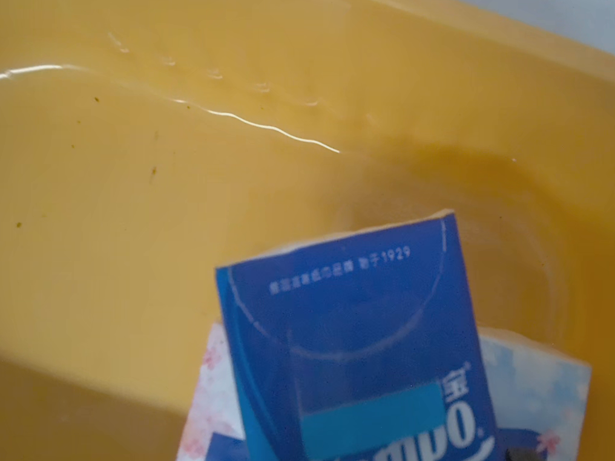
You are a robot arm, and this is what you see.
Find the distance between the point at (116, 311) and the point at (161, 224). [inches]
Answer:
1.2 in.
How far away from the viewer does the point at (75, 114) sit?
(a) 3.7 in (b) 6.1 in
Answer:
(b)
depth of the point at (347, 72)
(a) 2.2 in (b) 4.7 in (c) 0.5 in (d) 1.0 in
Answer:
(b)
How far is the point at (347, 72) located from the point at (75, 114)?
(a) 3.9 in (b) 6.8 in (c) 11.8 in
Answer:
(a)
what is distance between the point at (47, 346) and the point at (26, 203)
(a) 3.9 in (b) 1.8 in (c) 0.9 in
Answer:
(b)
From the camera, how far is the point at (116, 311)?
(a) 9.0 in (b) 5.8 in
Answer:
(b)
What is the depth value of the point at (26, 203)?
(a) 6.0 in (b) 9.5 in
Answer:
(a)
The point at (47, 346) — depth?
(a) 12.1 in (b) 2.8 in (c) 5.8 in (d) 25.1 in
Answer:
(c)
